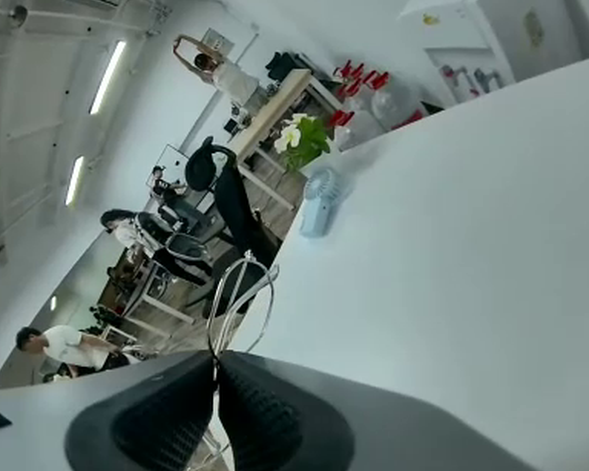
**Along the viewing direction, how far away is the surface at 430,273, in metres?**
About 0.249 metres.

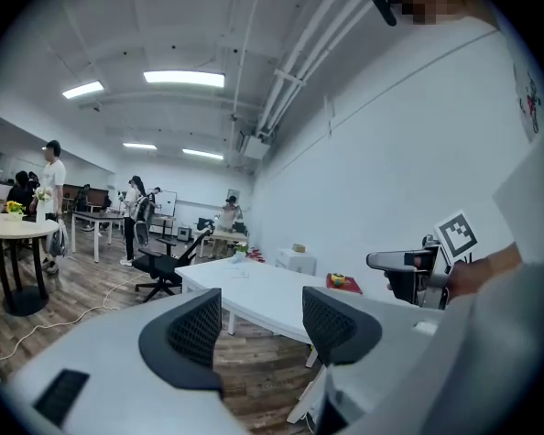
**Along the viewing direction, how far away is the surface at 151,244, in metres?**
About 3.085 metres.

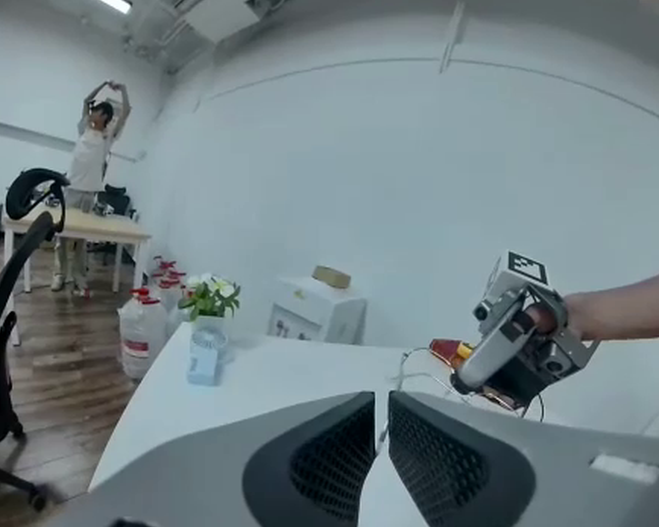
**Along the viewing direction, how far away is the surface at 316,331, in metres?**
About 0.827 metres.

